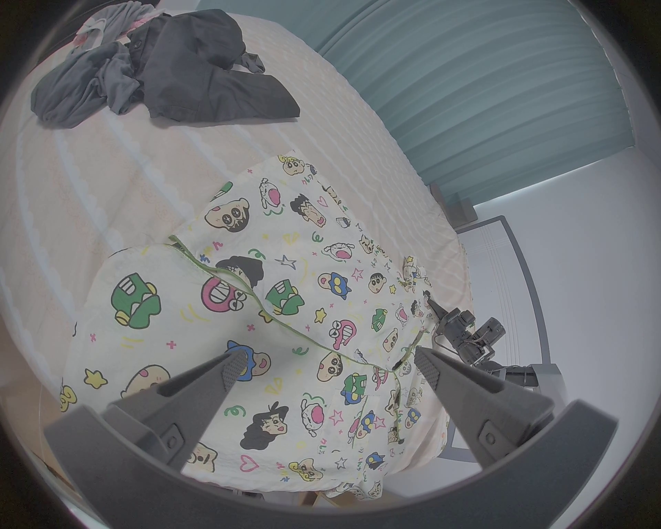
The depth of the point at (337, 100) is 52.6 centimetres.
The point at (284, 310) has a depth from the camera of 19.9 centimetres.
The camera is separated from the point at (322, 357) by 22.0 centimetres.
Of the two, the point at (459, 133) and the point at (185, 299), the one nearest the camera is the point at (185, 299).
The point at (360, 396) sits 24.3 centimetres from the camera.
